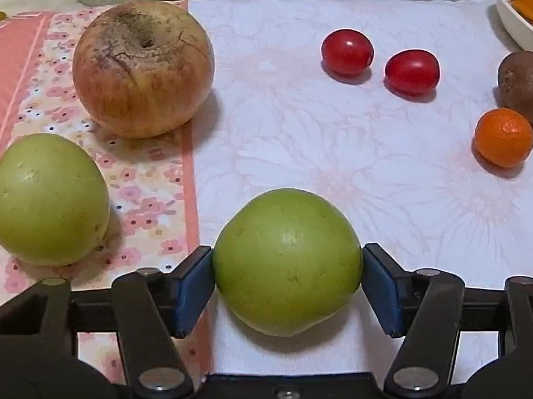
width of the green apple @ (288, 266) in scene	4.9 cm
